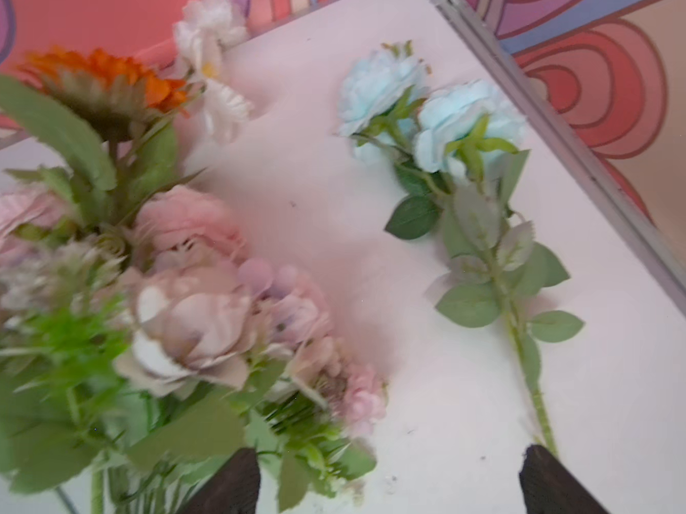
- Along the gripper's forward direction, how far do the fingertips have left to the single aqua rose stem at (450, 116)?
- 7.6 in
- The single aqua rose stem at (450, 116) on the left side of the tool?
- no
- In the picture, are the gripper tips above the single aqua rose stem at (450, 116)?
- no
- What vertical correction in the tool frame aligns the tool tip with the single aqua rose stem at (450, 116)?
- up: 2.8 in
